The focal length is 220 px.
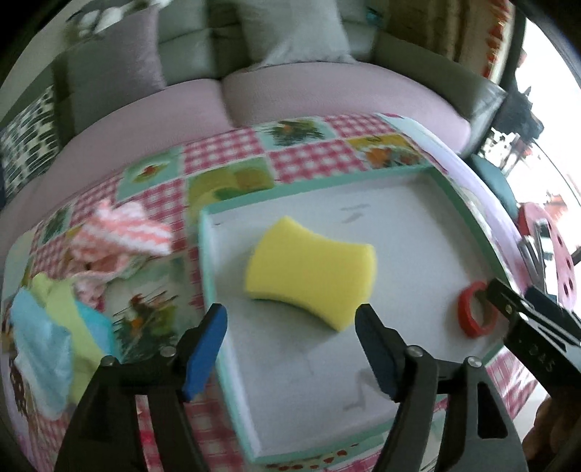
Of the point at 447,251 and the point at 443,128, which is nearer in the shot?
the point at 447,251

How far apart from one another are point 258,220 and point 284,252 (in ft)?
0.22

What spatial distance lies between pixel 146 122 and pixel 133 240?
431 mm

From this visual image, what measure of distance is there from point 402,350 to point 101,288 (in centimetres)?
28.2

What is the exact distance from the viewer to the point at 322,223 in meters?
0.23

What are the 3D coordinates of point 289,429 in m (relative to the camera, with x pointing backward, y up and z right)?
(-0.135, -0.142, 0.000)

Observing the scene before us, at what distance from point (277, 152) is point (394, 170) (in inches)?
6.33

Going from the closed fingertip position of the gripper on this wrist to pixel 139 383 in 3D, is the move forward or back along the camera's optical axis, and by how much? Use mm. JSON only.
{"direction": "back", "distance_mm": 74}

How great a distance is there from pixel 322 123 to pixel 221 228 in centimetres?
25.7

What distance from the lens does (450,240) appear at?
21.1 centimetres

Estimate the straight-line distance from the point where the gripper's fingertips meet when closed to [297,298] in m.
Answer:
0.03

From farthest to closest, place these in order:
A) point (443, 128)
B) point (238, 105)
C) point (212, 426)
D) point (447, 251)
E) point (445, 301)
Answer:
point (443, 128)
point (238, 105)
point (447, 251)
point (445, 301)
point (212, 426)

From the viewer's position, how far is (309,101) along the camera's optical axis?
408 millimetres

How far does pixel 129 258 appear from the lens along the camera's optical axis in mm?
181

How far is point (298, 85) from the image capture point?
45.3 centimetres

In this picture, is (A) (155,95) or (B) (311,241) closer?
(B) (311,241)

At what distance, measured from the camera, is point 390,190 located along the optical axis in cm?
24.8

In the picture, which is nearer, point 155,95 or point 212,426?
point 212,426

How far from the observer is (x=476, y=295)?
17.6cm

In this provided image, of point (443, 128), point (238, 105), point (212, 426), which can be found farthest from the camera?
point (443, 128)

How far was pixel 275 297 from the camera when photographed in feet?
0.55

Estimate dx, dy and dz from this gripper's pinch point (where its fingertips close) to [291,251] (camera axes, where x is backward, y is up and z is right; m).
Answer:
(-0.046, 0.034, 0.002)

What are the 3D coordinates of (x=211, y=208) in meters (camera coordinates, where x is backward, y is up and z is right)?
(-0.209, 0.041, -0.077)

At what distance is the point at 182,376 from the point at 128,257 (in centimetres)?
16.9

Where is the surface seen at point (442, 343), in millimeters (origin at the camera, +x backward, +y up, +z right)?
(-159, -88, 143)

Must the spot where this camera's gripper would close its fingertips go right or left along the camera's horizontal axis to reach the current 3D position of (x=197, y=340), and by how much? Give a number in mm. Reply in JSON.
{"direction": "left", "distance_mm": 38}

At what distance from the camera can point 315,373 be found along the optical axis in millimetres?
158
